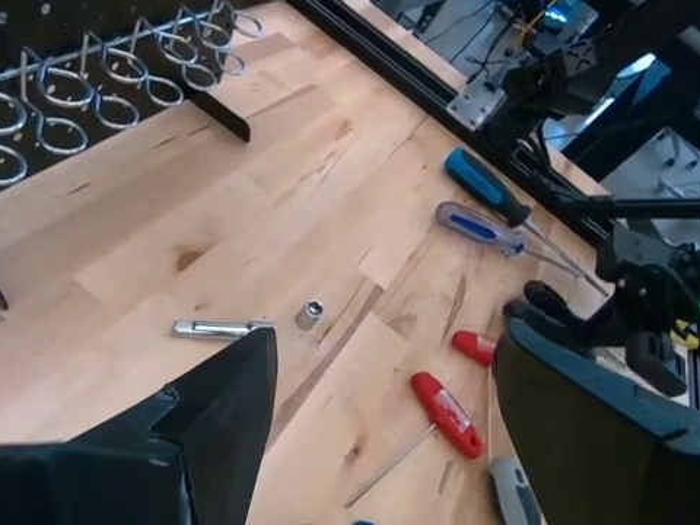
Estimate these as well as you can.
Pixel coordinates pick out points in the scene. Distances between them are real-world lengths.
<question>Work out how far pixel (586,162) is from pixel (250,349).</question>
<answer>About 1192 mm.</answer>
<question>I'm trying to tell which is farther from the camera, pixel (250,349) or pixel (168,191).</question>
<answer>Pixel (168,191).</answer>
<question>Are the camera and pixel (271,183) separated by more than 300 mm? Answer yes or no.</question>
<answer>Yes.</answer>
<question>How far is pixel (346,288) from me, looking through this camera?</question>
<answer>About 414 mm.</answer>
